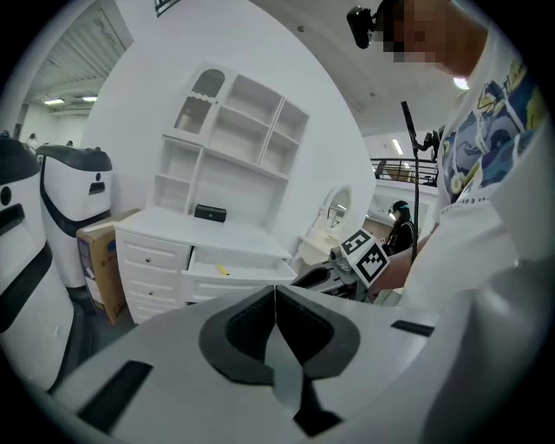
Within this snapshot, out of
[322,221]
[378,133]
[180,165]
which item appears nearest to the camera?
[180,165]

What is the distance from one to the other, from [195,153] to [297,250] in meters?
1.513

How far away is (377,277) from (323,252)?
121.6cm

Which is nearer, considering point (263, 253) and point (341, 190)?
point (263, 253)

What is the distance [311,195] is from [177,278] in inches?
57.45

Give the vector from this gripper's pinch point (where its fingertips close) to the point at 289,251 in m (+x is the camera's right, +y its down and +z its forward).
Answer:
(0.152, 0.322, 1.498)

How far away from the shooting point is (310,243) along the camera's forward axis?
148.4 centimetres

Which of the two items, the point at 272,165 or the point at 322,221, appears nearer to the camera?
the point at 272,165

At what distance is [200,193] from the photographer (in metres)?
1.005

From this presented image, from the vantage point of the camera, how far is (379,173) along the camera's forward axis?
4003mm

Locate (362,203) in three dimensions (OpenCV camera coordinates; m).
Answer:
(1.489, -0.326, 2.027)

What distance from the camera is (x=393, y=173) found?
11.783 ft

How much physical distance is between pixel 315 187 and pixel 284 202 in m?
0.575

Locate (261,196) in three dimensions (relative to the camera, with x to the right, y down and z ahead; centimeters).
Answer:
(-14.5, -24.9, 124.6)

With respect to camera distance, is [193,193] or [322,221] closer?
[193,193]

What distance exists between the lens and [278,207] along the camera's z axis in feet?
3.720

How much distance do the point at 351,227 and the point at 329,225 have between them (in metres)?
0.545

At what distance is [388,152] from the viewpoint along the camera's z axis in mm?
3566

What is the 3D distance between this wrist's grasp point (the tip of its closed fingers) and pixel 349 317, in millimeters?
62

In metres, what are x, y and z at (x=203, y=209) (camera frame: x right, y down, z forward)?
(-0.557, -0.097, 0.921)

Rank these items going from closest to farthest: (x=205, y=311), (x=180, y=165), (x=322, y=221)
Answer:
(x=205, y=311) → (x=180, y=165) → (x=322, y=221)

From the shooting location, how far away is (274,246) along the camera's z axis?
901 mm

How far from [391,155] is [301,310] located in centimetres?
595.2

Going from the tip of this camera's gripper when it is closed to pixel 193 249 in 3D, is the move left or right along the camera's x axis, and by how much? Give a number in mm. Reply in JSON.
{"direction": "left", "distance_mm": 413}

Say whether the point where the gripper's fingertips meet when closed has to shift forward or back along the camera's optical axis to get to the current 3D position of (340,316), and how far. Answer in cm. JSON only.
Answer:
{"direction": "back", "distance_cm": 5.1}

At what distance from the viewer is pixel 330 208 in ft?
5.831

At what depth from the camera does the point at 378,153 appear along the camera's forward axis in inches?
154.12
